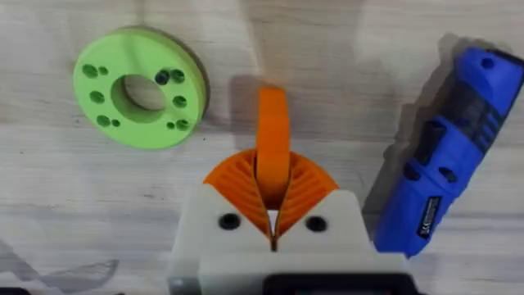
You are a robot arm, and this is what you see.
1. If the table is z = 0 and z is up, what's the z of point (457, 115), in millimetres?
31 mm
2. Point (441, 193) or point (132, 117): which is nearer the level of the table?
point (132, 117)
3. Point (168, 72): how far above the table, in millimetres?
21 mm
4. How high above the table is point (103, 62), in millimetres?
20 mm
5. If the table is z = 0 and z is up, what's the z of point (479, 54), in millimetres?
27 mm
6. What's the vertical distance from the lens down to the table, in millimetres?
212 mm
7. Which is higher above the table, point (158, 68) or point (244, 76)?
point (158, 68)
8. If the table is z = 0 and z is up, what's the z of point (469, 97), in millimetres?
31 mm
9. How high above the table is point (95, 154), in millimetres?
0 mm
